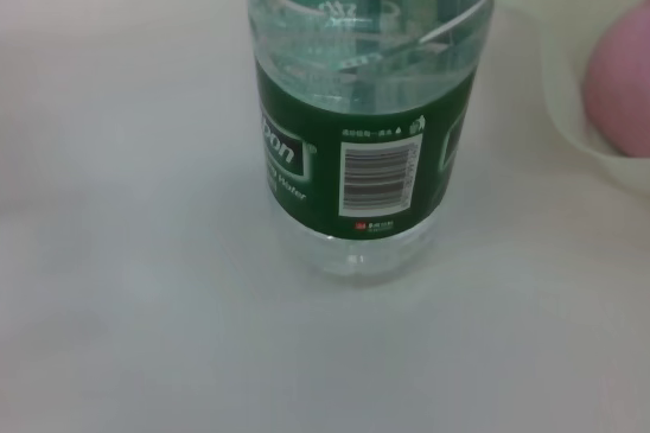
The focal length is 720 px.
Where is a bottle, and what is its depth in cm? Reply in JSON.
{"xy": [365, 78], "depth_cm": 16.6}
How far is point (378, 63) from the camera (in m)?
0.16
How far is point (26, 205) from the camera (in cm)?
26.2
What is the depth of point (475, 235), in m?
0.25
